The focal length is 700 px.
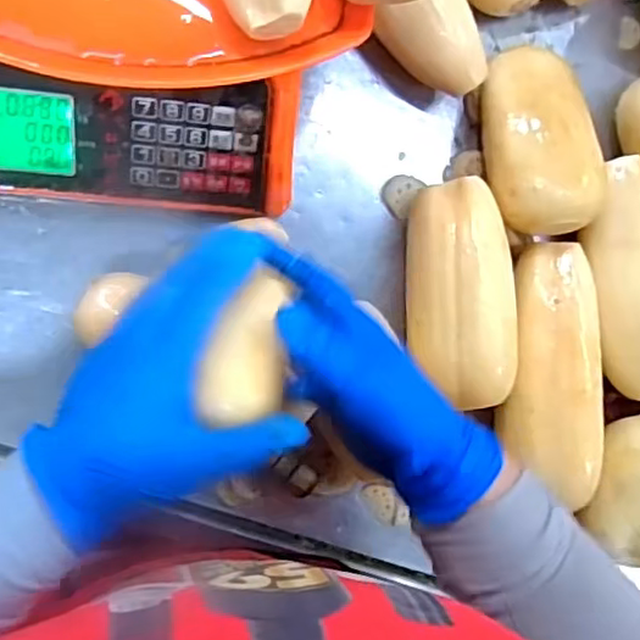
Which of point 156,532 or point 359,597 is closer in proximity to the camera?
point 359,597

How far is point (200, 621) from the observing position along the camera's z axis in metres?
0.252

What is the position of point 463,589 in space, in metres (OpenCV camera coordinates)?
(0.075, 0.142, 0.378)

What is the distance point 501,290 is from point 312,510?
21.4cm

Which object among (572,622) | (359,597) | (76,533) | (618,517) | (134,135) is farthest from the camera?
(618,517)

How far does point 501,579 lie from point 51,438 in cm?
23.5

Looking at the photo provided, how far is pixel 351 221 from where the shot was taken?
528 mm

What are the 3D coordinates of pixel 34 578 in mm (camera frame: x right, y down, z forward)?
(-128, 115, 308)

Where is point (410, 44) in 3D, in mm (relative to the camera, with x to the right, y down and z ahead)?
(63, -197, 500)

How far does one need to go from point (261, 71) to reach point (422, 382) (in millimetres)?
201

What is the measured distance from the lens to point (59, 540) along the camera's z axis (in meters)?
0.309

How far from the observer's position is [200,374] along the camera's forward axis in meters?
0.343

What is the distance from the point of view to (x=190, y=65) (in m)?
0.395

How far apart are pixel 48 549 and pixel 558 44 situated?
1.710ft

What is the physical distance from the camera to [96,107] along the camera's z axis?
1.395 ft

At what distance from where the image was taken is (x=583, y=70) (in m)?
0.581

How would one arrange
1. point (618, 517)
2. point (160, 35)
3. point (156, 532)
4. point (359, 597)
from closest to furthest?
point (359, 597) < point (160, 35) < point (156, 532) < point (618, 517)

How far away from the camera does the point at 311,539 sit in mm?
529

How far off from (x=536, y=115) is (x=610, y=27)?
0.136 metres

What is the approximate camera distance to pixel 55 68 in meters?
0.372

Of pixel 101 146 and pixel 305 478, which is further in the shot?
pixel 305 478

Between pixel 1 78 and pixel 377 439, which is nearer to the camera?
pixel 377 439

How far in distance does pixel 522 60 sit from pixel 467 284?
186 mm
